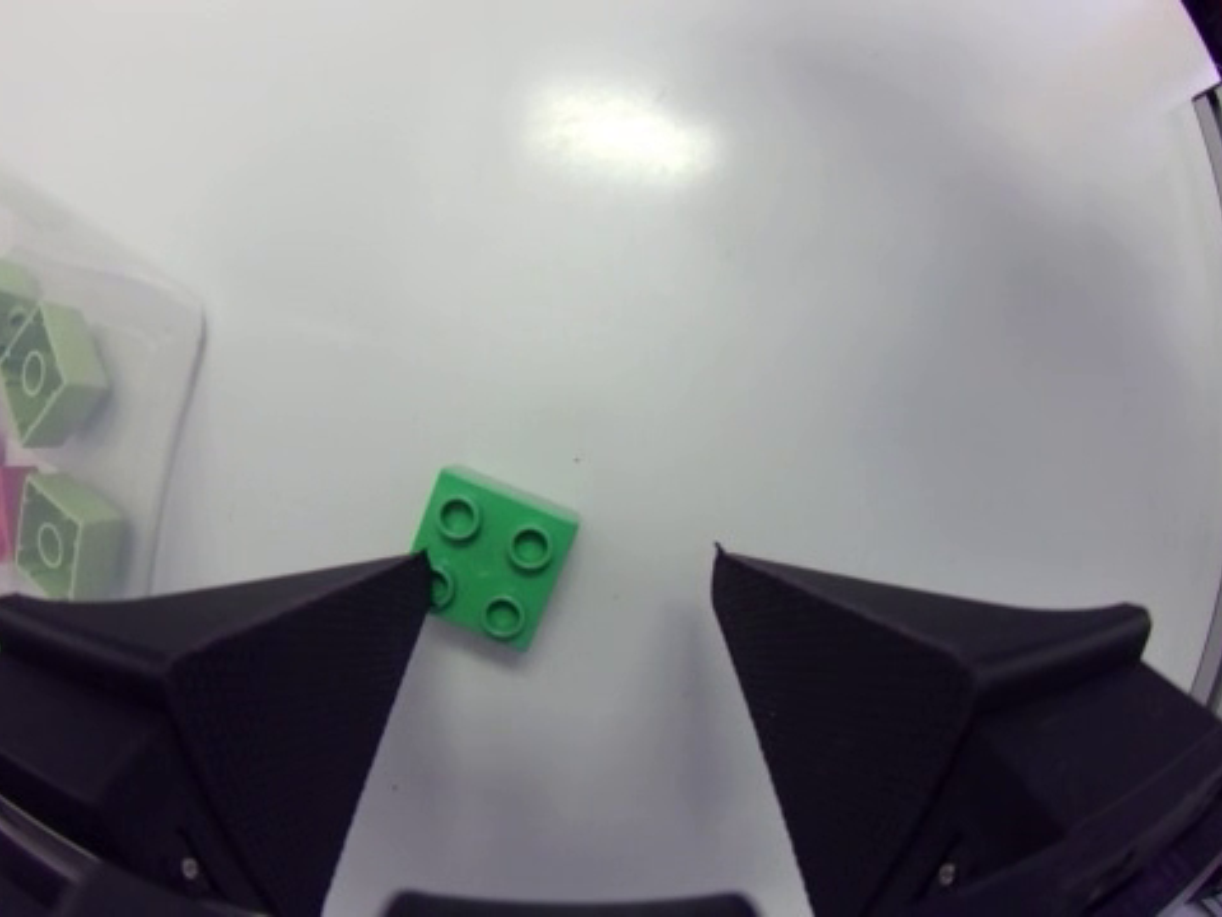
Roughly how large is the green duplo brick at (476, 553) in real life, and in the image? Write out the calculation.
Actual size ≈ 3.1 cm
Edges: (419, 530), (554, 584)
Size in the image = √((554 − 419)² + (584 − 530)²) = 145 px
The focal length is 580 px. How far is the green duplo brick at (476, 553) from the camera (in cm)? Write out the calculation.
Distance from the camera = focal length × actual size / size in the image = 580 × 3.1 / 145 = 12.4 cm
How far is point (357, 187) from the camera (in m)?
0.14
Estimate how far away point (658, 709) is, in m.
0.14
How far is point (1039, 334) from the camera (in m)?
0.14
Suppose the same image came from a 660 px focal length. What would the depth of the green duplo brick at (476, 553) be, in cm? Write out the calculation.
Distance from the camera = focal length × actual size / size in the image = 660 × 3.1 / 145 = 14.1 cm
